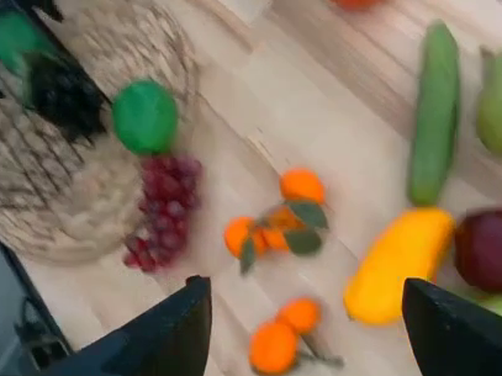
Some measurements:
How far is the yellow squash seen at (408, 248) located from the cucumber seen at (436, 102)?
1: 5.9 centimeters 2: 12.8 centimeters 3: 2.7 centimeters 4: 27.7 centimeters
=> 2
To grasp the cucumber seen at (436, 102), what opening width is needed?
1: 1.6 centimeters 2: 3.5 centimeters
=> 2
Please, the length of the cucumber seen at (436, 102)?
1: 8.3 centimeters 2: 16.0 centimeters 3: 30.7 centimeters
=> 2
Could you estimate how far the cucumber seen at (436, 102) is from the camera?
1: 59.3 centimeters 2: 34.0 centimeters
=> 2
